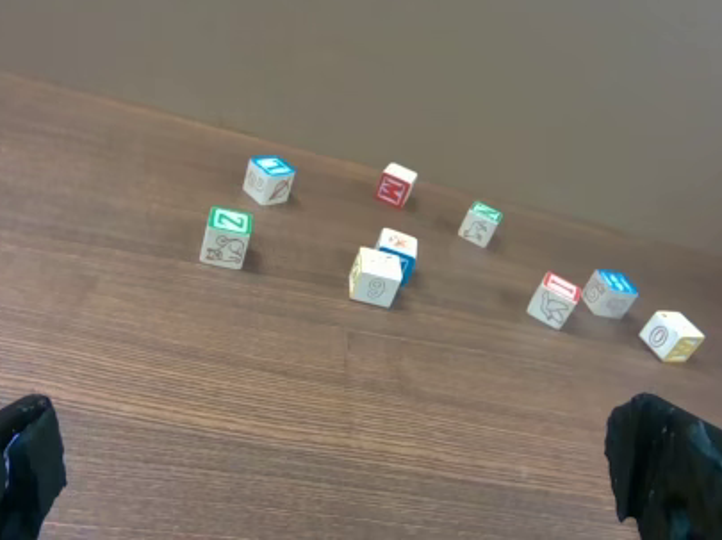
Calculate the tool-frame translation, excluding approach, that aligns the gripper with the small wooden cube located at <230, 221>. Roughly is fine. Left by 8 centimetres and down by 10 centimetres
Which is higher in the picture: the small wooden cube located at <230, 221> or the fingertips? The small wooden cube located at <230, 221>
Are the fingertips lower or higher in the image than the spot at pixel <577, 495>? Higher
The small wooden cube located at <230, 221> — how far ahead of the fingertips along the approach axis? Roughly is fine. 29 centimetres
